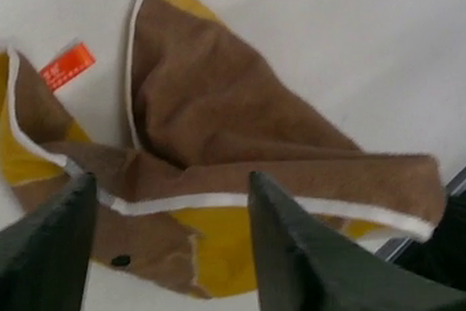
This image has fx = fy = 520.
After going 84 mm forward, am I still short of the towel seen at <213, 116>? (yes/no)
yes
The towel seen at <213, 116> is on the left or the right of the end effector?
right
